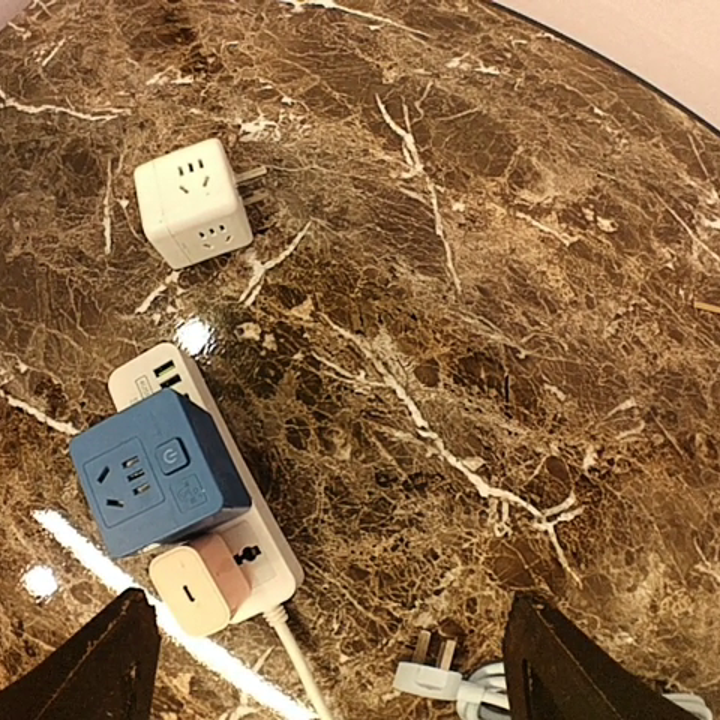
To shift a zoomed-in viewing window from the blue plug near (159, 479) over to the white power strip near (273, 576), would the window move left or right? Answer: right
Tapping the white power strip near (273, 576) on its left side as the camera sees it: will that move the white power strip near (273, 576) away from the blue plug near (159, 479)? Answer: yes
